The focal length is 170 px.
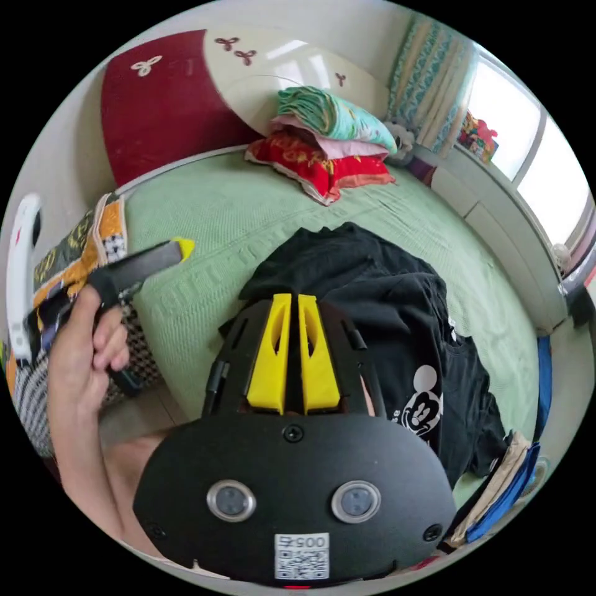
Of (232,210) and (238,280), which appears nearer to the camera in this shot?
(238,280)

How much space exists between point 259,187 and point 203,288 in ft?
1.20

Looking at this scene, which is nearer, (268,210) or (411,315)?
(411,315)

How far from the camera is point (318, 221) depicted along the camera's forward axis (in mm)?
411

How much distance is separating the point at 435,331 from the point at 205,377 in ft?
1.29

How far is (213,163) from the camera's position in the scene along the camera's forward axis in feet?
1.56

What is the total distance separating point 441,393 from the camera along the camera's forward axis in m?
0.22

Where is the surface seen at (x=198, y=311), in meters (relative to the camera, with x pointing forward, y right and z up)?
(0.254, -0.166, -0.017)

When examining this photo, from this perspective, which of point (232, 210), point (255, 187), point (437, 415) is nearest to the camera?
point (437, 415)

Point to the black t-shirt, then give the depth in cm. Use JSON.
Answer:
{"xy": [385, 310], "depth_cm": 26.2}

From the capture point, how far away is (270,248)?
0.34 m

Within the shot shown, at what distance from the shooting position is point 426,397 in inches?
9.11

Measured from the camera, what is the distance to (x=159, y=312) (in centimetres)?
23.9

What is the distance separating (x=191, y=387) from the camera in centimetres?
21.5

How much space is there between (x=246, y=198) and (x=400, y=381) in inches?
21.13

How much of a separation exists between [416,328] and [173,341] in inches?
15.85

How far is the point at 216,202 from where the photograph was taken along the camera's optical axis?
38.0cm

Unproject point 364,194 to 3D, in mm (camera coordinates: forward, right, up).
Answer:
(580, 253, 420)

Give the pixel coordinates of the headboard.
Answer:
[168, 99]
